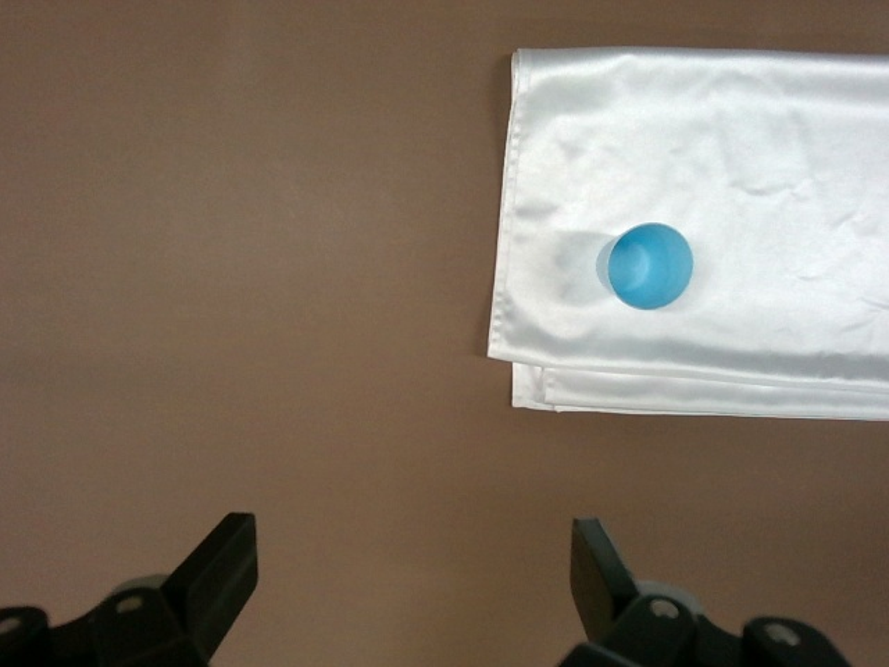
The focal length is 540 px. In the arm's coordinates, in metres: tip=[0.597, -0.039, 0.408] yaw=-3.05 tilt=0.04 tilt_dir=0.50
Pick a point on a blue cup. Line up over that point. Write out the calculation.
Blue cup: at (650, 264)
Spot straight below the gripper: (454, 357)
Error right in the picture: about 0.175 m
Error up in the picture: about 0.091 m
Picture right, in the arm's axes = (cos(yaw), sin(yaw)) = (cos(-3.05), sin(-3.05)) = (-0.996, -0.091)
Picture up, in the arm's axes = (-sin(yaw), cos(yaw)) = (0.091, -0.996)
Move = error right * picture right + error up * picture up = 0.175 * (-0.996, -0.091) + 0.091 * (0.091, -0.996) = (-0.166, -0.107) m
Target = tip + move = (0.597, -0.039) + (-0.166, -0.107) = (0.431, -0.146) m
Distance to move = sqrt((-0.166)^2 + (-0.107)^2) = 0.197 m
Lined up already (within 0.02 m)? 0.197 >= 0.02, so no
